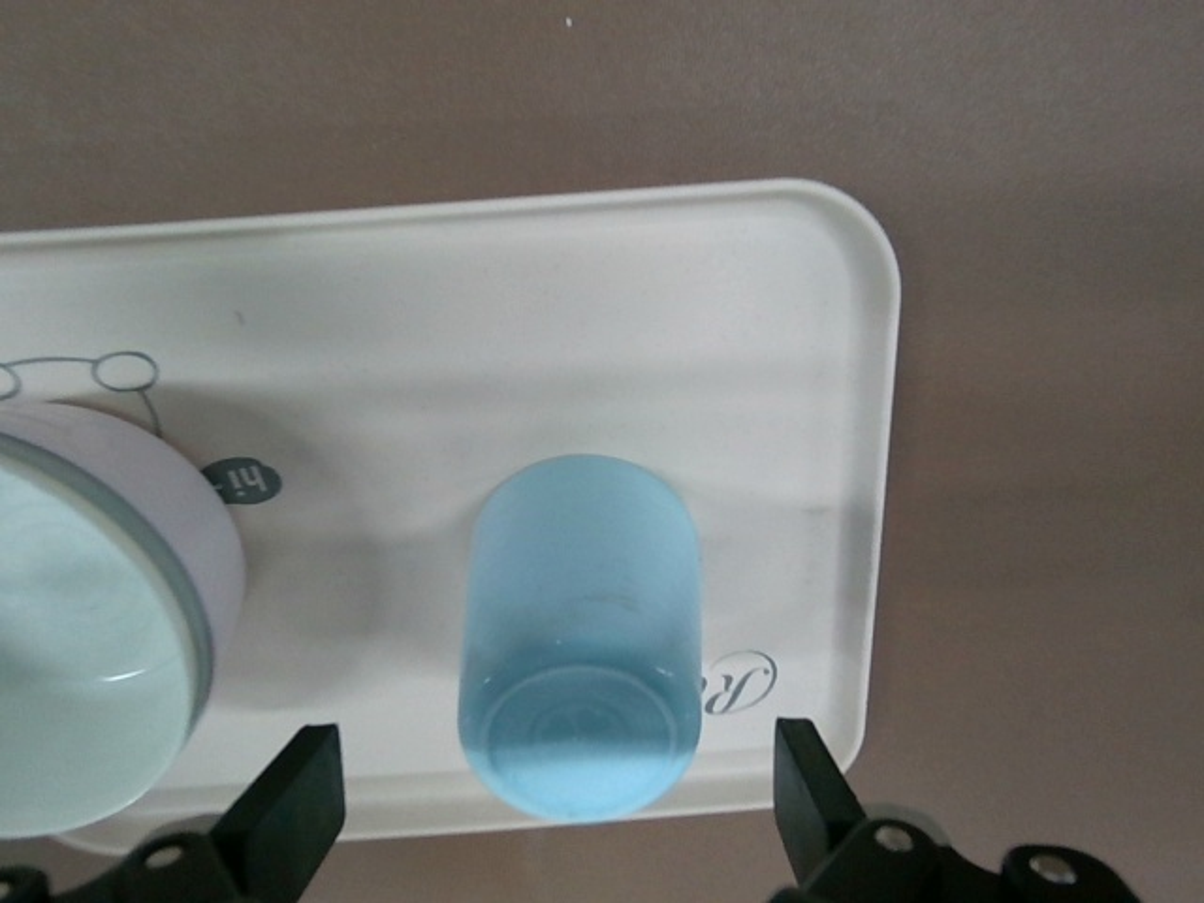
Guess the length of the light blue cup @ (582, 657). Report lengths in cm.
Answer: Approx. 10.2 cm
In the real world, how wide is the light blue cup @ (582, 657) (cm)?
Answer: Approx. 5.9 cm
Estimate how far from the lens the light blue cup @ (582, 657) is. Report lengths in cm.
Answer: Approx. 15.8 cm
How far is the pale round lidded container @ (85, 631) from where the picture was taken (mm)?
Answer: Approx. 227 mm
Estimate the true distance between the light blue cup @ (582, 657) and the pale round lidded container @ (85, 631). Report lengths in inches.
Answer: Approx. 6.8 in
